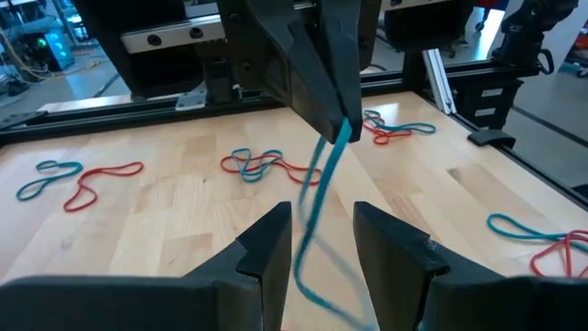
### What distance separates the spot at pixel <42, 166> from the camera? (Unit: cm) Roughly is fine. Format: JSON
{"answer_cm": 43}

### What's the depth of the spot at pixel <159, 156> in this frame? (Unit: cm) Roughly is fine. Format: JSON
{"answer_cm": 43}

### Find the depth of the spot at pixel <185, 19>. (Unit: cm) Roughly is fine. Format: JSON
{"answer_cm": 15}

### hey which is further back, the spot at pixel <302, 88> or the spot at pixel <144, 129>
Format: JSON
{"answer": "spot at pixel <144, 129>"}

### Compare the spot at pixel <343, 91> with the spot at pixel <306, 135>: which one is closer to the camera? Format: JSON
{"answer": "spot at pixel <343, 91>"}

